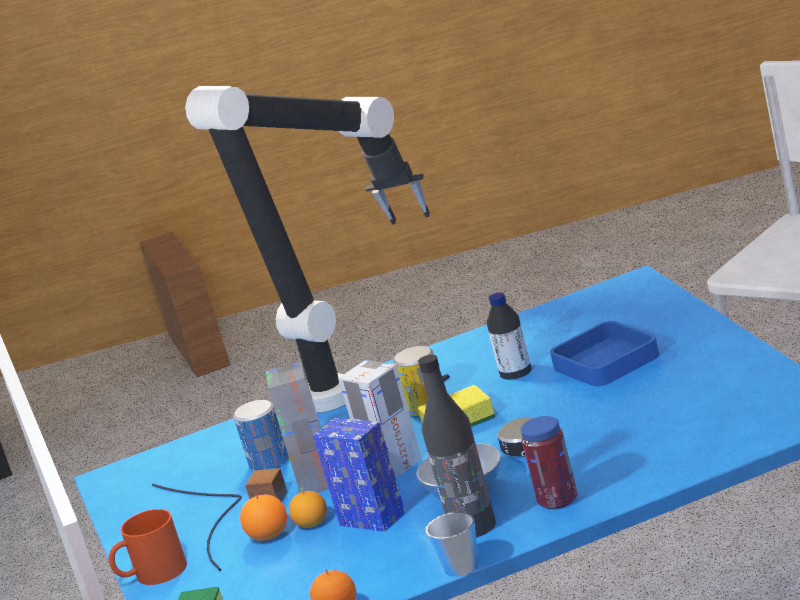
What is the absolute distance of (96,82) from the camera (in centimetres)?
621.8

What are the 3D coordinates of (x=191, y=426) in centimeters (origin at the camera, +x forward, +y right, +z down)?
(579.9, -60.1, 36.5)

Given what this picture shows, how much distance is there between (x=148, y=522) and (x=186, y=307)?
2.741 metres

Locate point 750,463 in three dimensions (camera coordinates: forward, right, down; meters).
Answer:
(3.164, 0.551, 0.257)

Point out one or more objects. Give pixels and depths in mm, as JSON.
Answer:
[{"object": "bottle", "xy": [507, 339], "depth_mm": 3628}, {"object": "box", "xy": [383, 406], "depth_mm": 3376}]

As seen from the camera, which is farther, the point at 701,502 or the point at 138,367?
the point at 138,367

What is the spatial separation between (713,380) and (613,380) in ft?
0.613

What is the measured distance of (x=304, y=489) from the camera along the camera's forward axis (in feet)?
11.268

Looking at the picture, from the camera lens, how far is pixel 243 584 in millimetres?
3210

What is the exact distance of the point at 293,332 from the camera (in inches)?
145.23

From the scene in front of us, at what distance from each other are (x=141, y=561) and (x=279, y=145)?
320.9cm

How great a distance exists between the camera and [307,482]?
343.1 cm

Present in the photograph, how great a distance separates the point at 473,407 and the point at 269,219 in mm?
495

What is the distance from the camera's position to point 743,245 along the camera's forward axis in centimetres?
600.4

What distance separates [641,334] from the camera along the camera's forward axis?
3624mm

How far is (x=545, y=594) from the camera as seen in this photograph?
4.482 m

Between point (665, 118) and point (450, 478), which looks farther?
point (665, 118)
